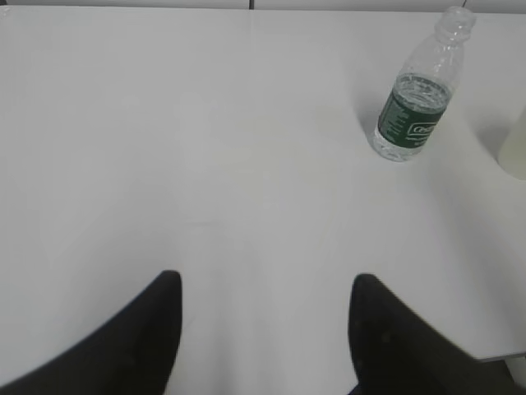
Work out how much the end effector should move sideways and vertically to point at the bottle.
Roughly 15.2cm right and 0.8cm up.

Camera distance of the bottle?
I'd say 41.7cm.

